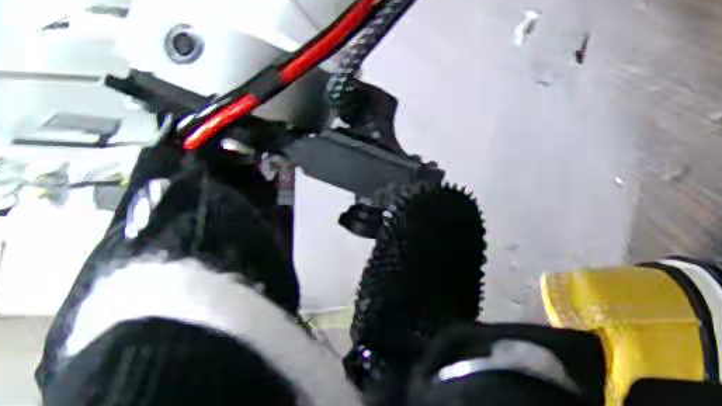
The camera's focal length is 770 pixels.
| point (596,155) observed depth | 27 cm. |
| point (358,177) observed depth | 26 cm. |
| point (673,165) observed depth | 22 cm. |
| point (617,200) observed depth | 26 cm. |
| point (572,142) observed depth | 29 cm. |
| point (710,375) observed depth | 15 cm. |
